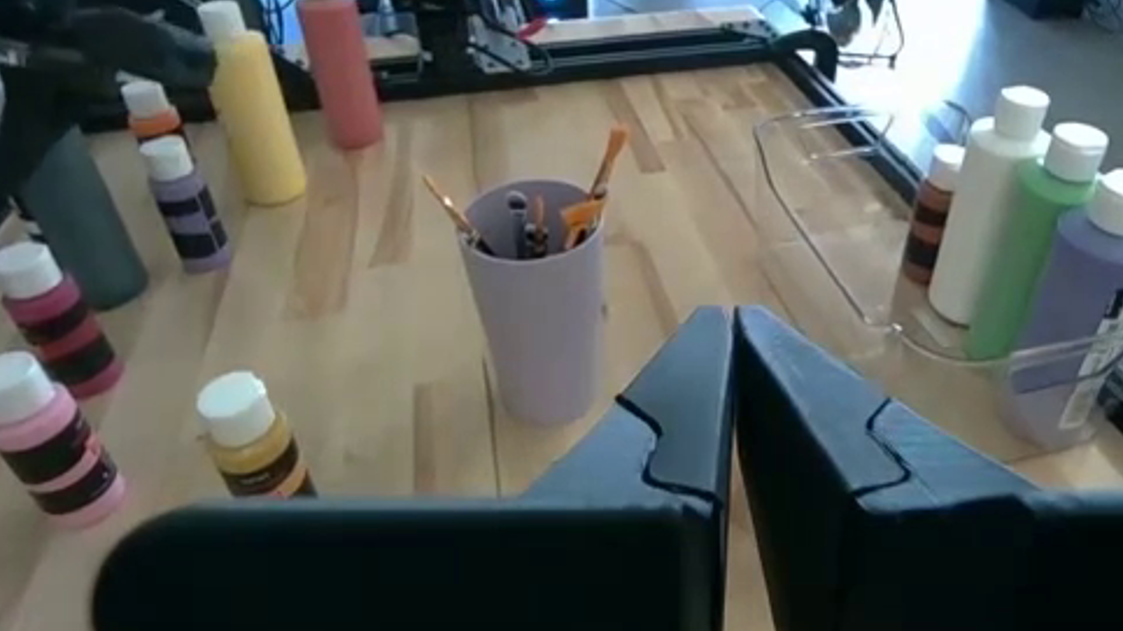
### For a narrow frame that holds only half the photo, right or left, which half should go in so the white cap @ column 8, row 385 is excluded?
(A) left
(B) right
B

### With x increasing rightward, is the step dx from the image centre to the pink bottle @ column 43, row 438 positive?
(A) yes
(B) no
B

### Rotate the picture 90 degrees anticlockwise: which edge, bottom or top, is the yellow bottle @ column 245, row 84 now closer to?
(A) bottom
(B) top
A

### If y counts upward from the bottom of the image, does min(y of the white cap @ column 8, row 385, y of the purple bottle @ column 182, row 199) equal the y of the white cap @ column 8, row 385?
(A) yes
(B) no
A

